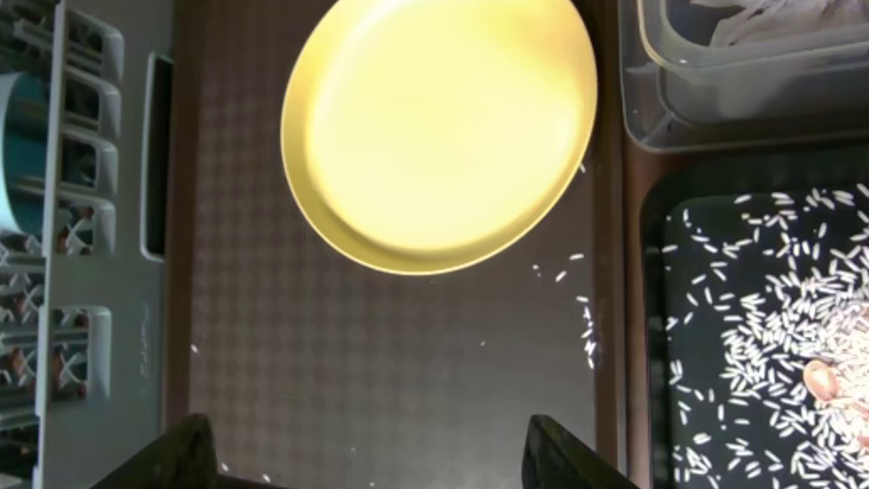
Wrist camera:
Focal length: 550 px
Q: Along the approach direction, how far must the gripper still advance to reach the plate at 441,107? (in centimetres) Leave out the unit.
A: 26.0
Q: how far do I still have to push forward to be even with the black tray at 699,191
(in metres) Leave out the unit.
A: 0.181
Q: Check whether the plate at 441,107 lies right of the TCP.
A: yep
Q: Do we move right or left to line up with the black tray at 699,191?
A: right
